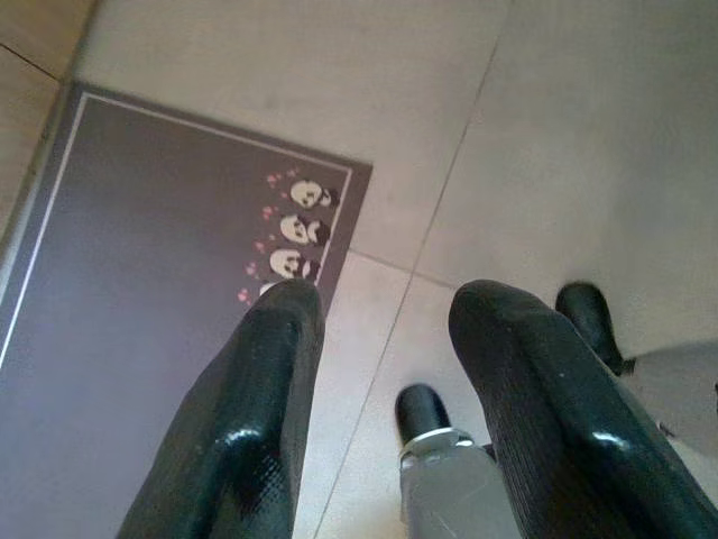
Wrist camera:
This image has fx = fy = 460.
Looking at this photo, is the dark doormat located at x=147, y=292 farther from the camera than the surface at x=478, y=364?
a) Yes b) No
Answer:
a)
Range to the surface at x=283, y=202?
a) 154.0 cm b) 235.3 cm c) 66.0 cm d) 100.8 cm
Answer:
c)
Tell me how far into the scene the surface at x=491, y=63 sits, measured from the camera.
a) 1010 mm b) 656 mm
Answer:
b)
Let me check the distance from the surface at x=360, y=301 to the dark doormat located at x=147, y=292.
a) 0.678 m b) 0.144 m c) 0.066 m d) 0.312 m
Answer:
d)
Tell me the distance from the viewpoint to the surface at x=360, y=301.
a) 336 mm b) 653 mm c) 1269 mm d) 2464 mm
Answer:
b)
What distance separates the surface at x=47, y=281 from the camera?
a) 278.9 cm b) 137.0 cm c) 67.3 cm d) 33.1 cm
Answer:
c)
